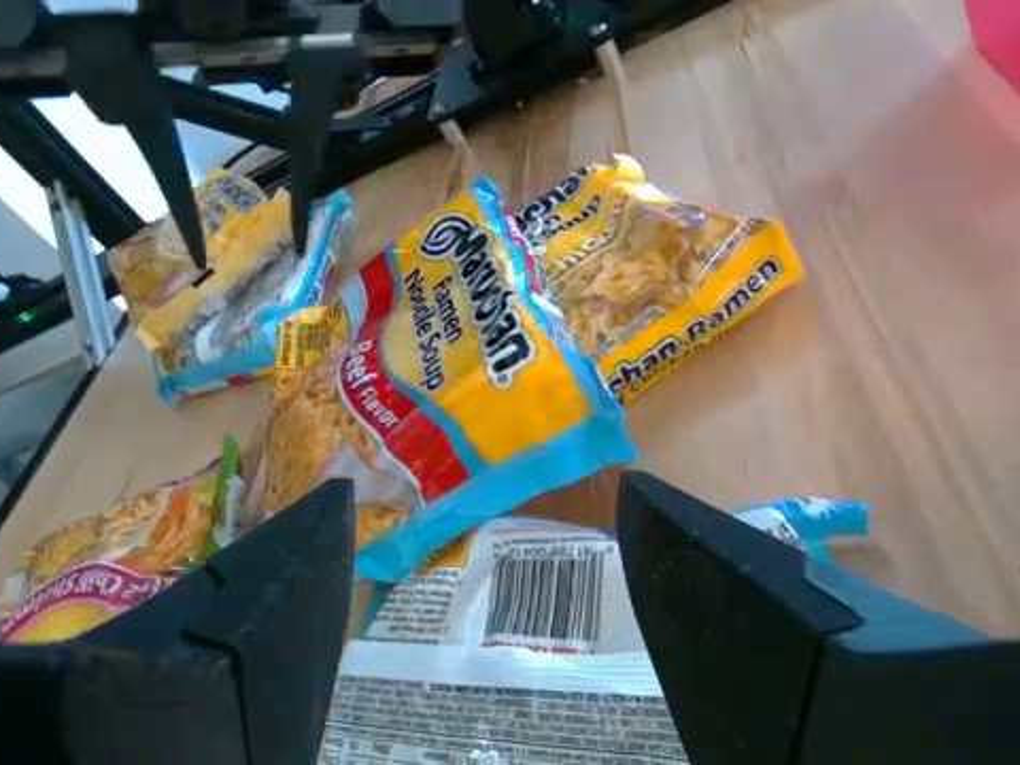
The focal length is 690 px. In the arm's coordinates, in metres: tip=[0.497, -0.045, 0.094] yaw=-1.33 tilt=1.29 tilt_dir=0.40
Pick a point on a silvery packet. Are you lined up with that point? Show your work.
Silvery packet: pixel (528, 606)
Going straight down, the gripper lands at: (623, 678)
Gap right in the image ≈ -0.019 m
Gap up in the image ≈ 0.023 m
Image right, in the arm's axes = (cos(yaw), sin(yaw)) = (cos(-1.33), sin(-1.33)) = (0.238, -0.971)
Image up, in the arm's axes = (-sin(yaw), cos(yaw)) = (0.971, 0.238)
Move = gap right × image right + gap up × image up = -0.019 × (0.238, -0.971) + 0.023 × (0.971, 0.238) = (0.018, 0.024) m
New position = tip + move = (0.497, -0.045) + (0.018, 0.024) = (0.515, -0.021) m
Distance to move = √(0.018² + 0.024²) = 0.030 m
Lined up (within 0.02 m)? 0.030 ≥ 0.02, so no
